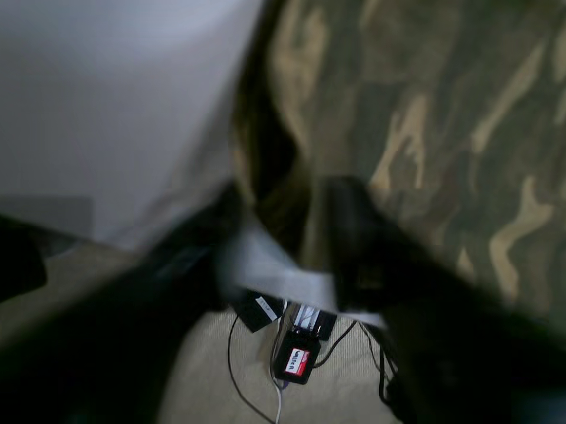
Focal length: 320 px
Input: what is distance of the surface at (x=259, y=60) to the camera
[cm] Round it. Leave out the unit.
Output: 12
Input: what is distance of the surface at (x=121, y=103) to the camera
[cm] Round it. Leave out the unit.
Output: 12
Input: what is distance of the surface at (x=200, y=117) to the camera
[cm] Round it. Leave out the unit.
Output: 13
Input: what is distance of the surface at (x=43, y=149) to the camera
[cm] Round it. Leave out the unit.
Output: 12
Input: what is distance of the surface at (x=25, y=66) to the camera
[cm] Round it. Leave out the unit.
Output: 12
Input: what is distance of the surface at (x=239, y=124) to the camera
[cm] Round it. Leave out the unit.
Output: 12
